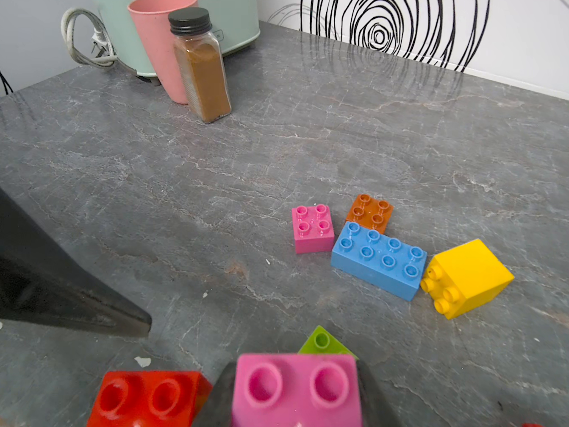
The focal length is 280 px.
How far does the camera sit from the pink square brick at pixel 296,396? A rough figure will do. Say it as you would aloud.
Answer:
Seven centimetres
